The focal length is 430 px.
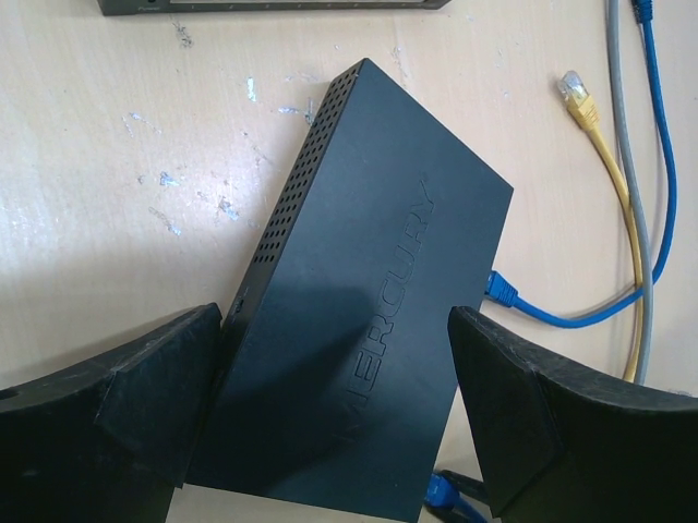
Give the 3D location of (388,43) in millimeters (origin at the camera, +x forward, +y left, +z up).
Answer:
(196, -17, 104)

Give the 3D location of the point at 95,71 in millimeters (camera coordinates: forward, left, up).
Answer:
(131, 80, 61)

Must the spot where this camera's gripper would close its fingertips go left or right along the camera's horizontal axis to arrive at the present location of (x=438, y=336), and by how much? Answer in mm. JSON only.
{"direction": "right", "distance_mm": 42}

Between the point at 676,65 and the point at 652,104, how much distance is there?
68 millimetres

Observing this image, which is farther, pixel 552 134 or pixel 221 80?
pixel 552 134

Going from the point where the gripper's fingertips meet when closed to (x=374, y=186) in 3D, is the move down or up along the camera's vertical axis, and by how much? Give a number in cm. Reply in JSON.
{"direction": "up", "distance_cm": 4.6}

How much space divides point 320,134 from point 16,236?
102 mm

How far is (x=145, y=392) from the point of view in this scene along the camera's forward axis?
0.097 m

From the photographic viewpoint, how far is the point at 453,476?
0.202m

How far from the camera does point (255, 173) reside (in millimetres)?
160

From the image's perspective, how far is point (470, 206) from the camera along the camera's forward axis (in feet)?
0.619

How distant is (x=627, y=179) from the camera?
1.057ft

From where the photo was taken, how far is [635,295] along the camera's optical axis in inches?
12.52

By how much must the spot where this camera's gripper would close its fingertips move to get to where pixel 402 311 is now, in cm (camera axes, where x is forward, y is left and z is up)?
(1.7, -2.6, -0.1)

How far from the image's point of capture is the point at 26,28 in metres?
0.122

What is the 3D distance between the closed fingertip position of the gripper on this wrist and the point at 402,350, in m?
0.035

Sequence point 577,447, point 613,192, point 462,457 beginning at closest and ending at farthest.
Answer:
point 577,447
point 462,457
point 613,192

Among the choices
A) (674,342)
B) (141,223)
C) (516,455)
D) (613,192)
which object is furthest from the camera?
(674,342)

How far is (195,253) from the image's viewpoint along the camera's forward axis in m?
0.148

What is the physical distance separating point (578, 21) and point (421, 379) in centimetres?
27.4

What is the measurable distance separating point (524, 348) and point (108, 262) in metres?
0.124

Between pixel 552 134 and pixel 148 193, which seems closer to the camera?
pixel 148 193

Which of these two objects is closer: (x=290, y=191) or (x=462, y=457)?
(x=290, y=191)

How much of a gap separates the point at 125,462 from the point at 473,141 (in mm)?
209

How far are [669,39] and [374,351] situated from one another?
41.3cm

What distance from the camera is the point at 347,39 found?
0.601 feet

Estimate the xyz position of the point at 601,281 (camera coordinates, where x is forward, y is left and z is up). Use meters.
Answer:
(0.303, -0.178, -0.010)
